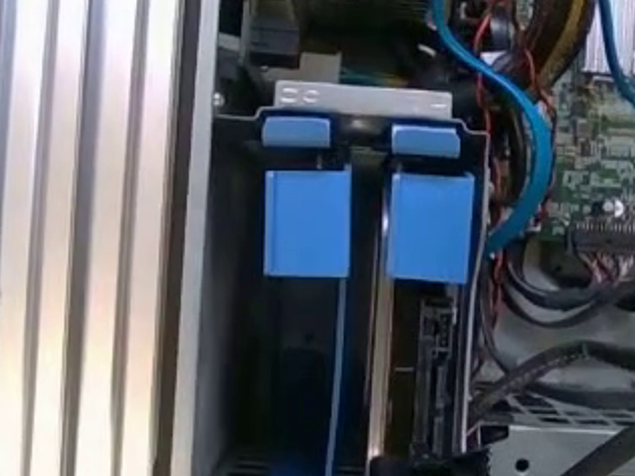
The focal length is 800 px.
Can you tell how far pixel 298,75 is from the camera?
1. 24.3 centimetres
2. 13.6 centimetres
1

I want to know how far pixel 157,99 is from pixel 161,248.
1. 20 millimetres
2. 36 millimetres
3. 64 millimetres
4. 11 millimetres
3

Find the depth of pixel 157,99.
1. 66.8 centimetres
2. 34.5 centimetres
2

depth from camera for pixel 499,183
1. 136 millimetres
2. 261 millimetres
2

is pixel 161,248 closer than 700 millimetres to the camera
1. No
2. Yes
2

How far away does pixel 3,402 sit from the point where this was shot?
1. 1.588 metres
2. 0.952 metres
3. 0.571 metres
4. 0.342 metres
4

